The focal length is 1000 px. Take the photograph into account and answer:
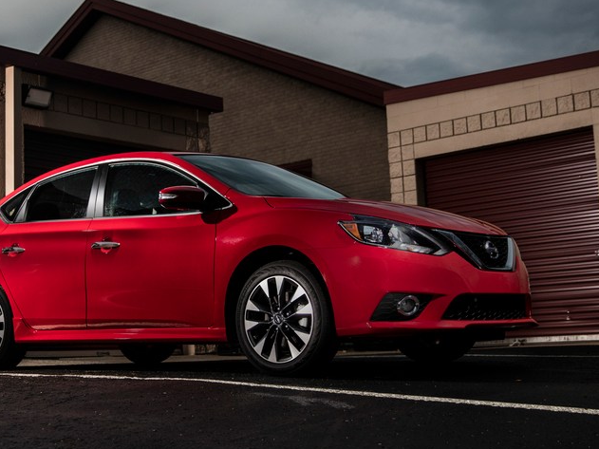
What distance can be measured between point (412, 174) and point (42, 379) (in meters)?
12.0

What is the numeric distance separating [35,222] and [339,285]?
2.91m

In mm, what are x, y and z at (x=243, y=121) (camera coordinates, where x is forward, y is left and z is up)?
(23340, 1309, 2393)

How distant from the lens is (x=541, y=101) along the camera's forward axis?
16.5 meters

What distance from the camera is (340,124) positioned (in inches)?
856

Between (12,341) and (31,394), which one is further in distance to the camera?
(12,341)

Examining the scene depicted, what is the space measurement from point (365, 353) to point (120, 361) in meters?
4.72

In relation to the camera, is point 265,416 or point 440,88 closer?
point 265,416

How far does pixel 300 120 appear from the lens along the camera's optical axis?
73.4ft

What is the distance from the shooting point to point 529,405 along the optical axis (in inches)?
201

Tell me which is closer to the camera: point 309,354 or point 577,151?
point 309,354

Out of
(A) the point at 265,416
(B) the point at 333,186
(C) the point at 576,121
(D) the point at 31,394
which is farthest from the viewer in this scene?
(B) the point at 333,186

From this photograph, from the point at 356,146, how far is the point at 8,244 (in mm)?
14023

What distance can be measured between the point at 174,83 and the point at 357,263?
1882 cm

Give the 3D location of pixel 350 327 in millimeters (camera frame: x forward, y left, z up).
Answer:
(6353, -319, -651)

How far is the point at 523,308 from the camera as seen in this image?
711cm

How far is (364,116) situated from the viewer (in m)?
21.5

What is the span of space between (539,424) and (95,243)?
13.1ft

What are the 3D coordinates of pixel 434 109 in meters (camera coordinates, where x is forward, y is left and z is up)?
(17.77, -2.34, 2.01)

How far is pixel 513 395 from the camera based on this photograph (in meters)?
5.59

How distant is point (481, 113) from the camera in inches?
676

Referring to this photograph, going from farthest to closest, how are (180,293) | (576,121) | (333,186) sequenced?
(333,186), (576,121), (180,293)

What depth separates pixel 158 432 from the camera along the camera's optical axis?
441 cm
